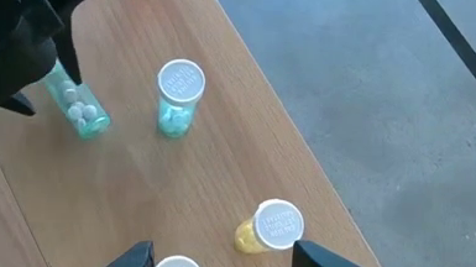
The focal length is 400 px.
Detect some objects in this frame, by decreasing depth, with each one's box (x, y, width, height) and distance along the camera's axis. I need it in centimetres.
1. white bottle cap: [157, 59, 48, 46]; 22.2 cm
2. white bottle cap: [253, 199, 51, 51]; 21.1 cm

